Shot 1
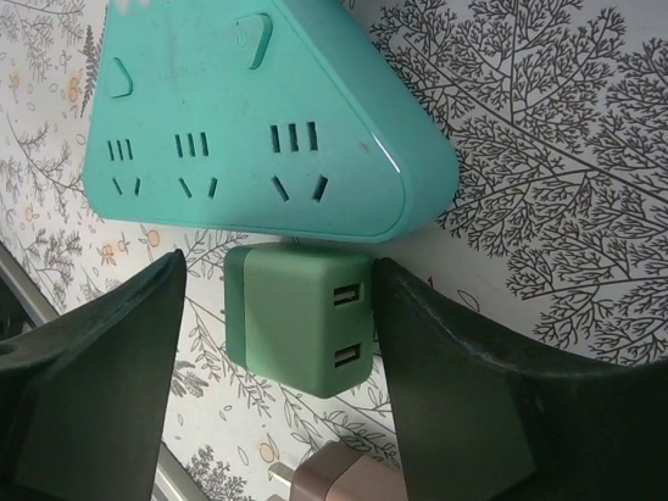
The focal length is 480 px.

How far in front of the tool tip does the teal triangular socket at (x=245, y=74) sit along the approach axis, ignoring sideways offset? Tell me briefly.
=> That'd be 3.3 cm.
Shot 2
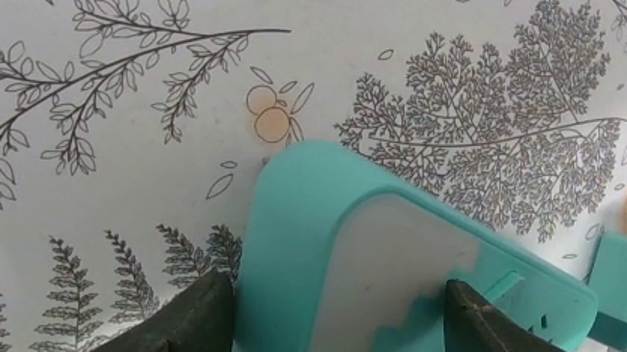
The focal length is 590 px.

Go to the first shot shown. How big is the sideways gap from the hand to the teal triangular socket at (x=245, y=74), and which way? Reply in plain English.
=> 0.9 cm left to line up with the teal triangular socket at (x=245, y=74).
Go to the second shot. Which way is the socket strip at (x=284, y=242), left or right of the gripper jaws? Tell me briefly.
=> That's left.
